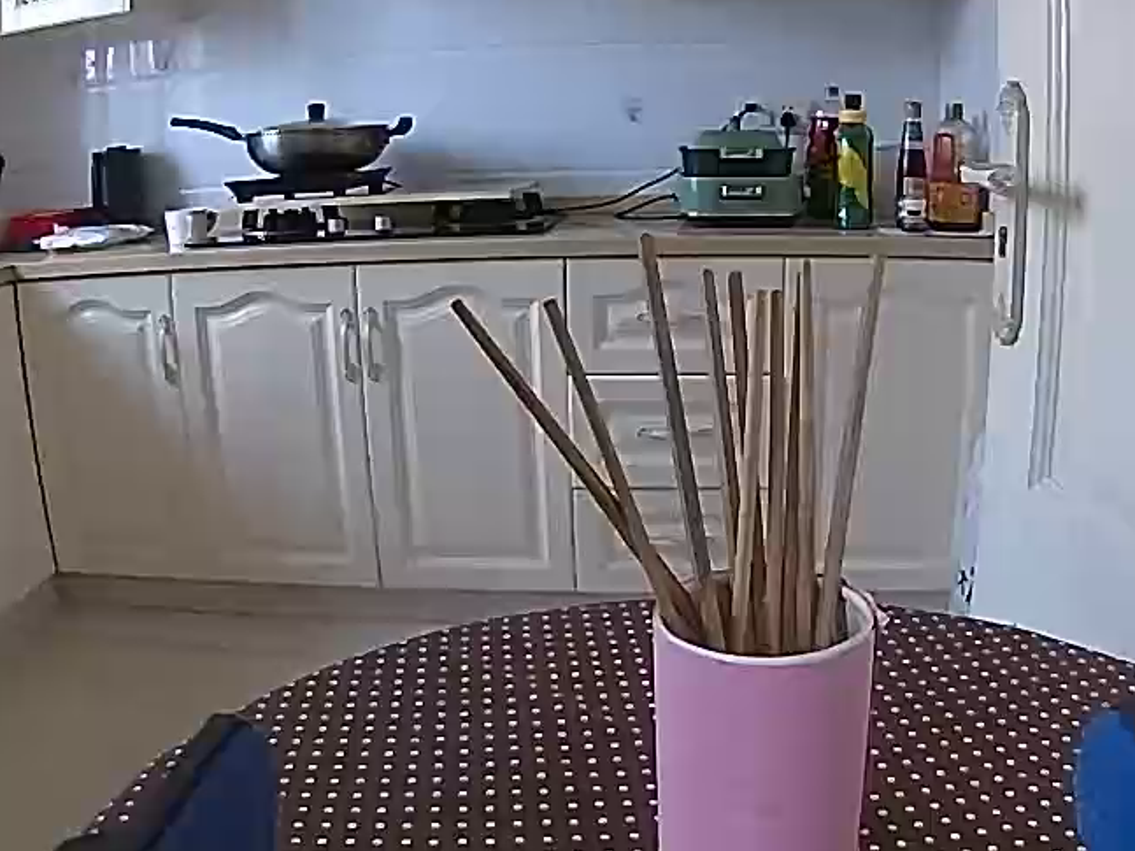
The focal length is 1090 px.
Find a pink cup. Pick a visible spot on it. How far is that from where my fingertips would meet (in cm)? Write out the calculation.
Where the fingertips would meet: at (683, 714), depth ~ 13.1 cm
Pink cup: at (753, 744), depth ~ 34.2 cm
Ahead = object depth - fingertip depth = 34.2 - 13.1 = 21.1 cm
Right of the fingertips ~ 2.2 cm
Down from the fingertips ~ 6.7 cm
Straight-line distance = sqrt(ahead**2 + right**2 + down**2) = sqrt(21.1**2 + 2.2**2 + 6.7**2) = 22.2 cm
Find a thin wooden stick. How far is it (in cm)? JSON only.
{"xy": [830, 585], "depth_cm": 38.3}
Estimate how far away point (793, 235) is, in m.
1.849
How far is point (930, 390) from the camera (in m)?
1.880
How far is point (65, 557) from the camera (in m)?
2.021
